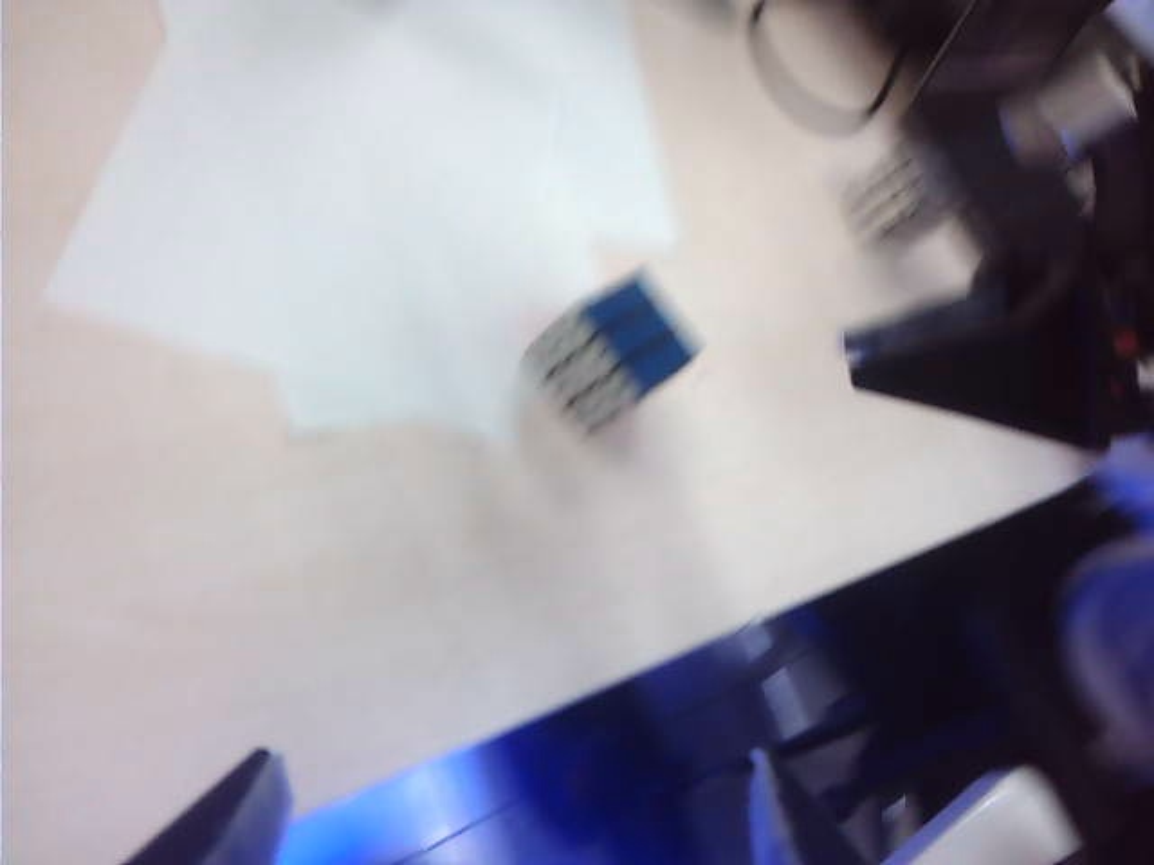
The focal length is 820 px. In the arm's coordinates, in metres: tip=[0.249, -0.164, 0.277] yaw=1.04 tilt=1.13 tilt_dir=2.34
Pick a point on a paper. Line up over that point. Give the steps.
Paper: at (359, 200)
Going straight down, the gripper lands: below the picture
Error right in the picture ≈ 0.000 m
Error up in the picture ≈ 0.311 m
Picture right, in the arm's axes = (cos(yaw), sin(yaw)) = (cos(1.04), sin(1.04)) = (0.506, 0.862)
Picture up, in the arm's axes = (-sin(yaw), cos(yaw)) = (-0.862, 0.506)
Move = error right * picture right + error up * picture up = 0.000 * (0.506, 0.862) + 0.311 * (-0.862, 0.506) = (-0.268, 0.157) m
Goal = tip + move = (0.249, -0.164) + (-0.268, 0.157) = (-0.019, -0.007) m
Length of the move = sqrt((-0.268)^2 + 0.157^2) = 0.311 m
Lined up before the move (within 0.02 m)? 0.311 >= 0.02, so no
